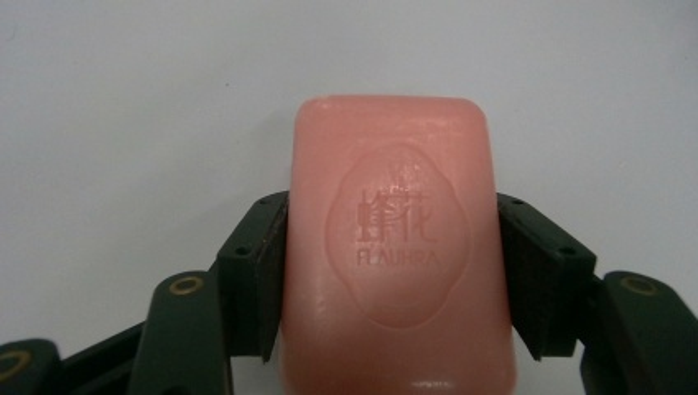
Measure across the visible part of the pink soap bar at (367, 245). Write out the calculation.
Physical size ≈ 4.9 cm
Edges: (287, 245), (499, 245)
Size in pixels = 499 - 287 = 212 px
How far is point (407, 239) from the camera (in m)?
0.079
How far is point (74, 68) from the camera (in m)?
0.125
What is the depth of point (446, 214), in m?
0.081
